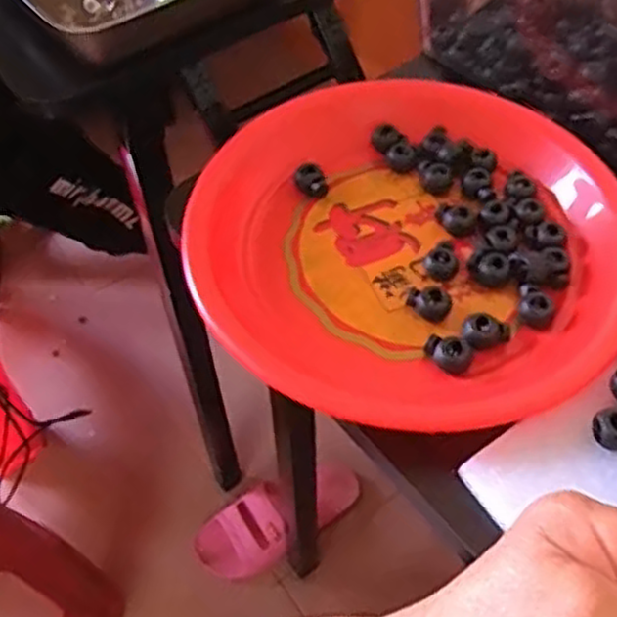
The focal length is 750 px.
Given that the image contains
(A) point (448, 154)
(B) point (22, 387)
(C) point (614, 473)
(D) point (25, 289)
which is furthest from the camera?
(D) point (25, 289)

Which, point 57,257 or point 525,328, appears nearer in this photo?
point 525,328

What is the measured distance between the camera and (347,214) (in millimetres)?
418

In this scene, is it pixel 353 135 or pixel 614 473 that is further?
pixel 353 135

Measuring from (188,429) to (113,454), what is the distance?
0.11 meters

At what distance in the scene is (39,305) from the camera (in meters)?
1.30

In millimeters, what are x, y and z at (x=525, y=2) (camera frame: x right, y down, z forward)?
(146, -206, 490)

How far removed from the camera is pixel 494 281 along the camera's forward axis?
0.39 meters

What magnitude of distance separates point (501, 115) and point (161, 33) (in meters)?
0.24

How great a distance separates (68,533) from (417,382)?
85.5 cm

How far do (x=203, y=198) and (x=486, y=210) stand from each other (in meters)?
0.15

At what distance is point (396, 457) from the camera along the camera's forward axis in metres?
0.34

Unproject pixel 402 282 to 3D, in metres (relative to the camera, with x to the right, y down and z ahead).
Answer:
(0.049, -0.014, 0.395)

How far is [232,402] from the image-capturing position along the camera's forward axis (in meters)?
1.10

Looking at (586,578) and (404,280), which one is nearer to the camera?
(586,578)

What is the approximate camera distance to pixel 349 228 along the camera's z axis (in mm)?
413

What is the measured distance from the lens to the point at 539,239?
39.6 cm

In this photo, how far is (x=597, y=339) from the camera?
1.147 feet

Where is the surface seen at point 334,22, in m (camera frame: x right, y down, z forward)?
(0.027, -0.294, 0.749)

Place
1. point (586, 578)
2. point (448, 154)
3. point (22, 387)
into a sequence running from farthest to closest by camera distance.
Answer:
point (22, 387)
point (448, 154)
point (586, 578)

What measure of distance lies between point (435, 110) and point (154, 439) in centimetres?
77.4

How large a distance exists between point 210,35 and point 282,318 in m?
0.28

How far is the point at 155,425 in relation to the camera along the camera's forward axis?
1098 mm
